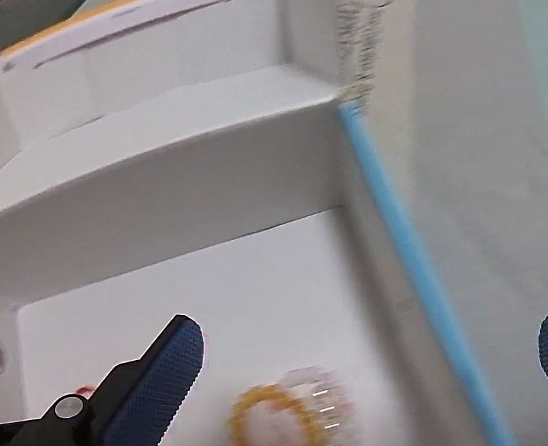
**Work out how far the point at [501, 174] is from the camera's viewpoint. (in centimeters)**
about 33.2 centimeters

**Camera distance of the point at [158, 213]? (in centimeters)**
about 28.7 centimeters

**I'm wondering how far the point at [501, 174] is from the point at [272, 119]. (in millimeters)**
about 223 millimeters

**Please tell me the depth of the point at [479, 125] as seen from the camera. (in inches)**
about 14.4 inches

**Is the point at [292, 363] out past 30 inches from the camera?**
no

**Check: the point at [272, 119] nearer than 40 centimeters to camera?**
yes

